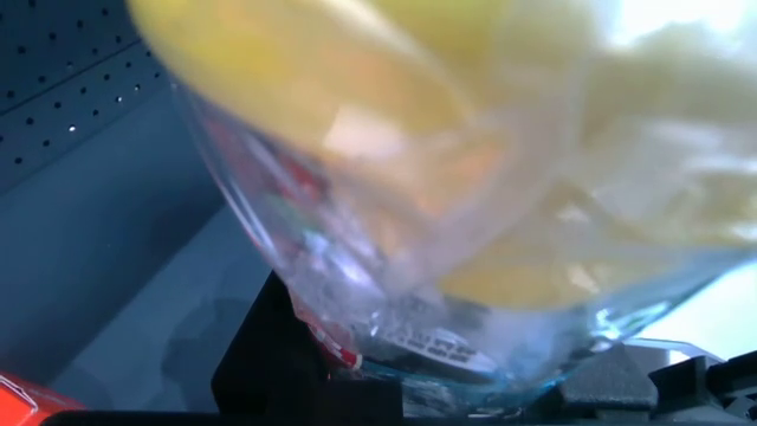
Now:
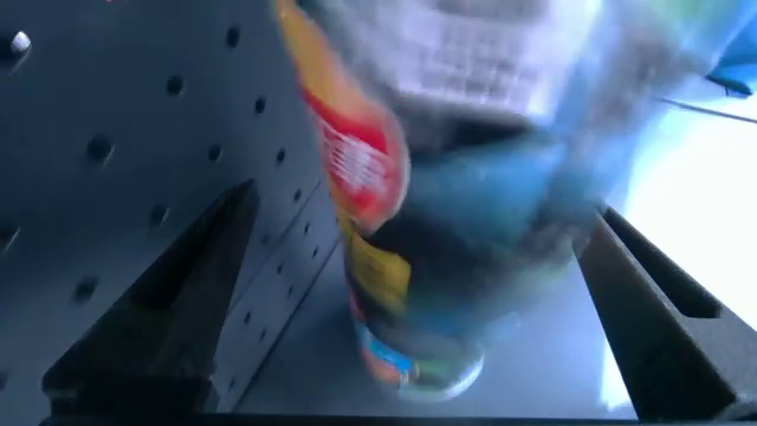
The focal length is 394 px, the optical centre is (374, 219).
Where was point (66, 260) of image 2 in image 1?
out of view
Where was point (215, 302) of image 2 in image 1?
on the gripper
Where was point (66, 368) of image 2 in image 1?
on the gripper
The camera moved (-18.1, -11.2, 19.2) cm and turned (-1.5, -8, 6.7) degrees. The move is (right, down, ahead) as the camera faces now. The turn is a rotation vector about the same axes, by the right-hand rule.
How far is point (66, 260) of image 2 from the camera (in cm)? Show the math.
Same point in image 1: out of view, so can't triangulate
Depth by eye ~ 8.6 cm
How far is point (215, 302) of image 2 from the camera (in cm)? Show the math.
Same point in image 1: it moves with the camera, so can't triangulate
Depth by eye ~ 9.1 cm
